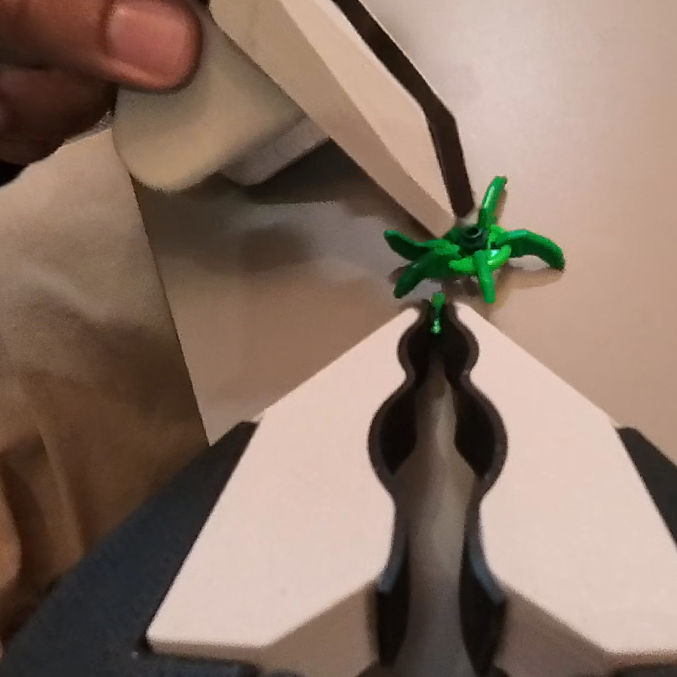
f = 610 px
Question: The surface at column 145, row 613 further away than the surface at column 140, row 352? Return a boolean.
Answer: False

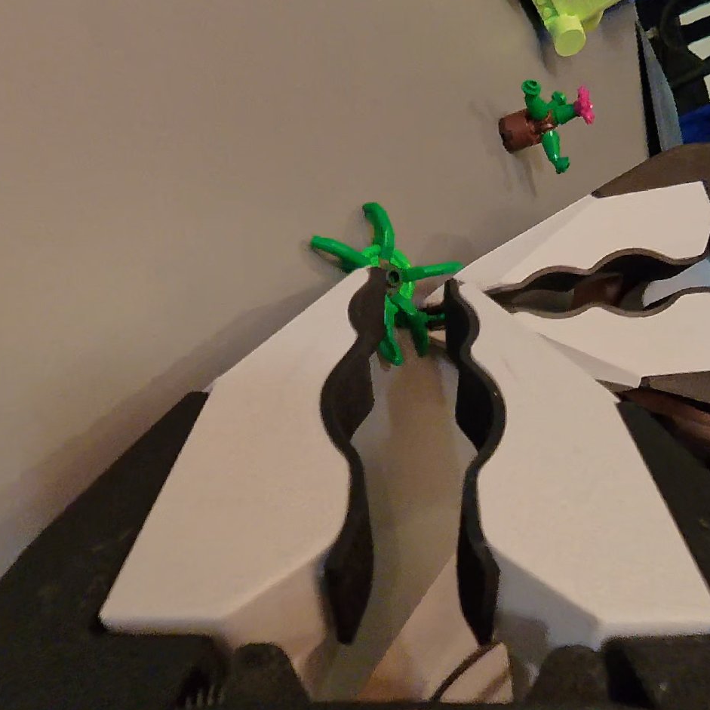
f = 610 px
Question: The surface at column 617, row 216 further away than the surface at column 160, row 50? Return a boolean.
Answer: True

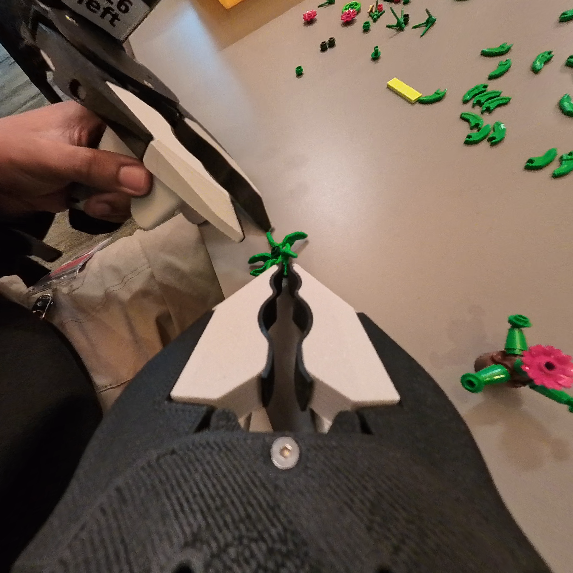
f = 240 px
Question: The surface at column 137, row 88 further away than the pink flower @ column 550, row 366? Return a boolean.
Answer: True

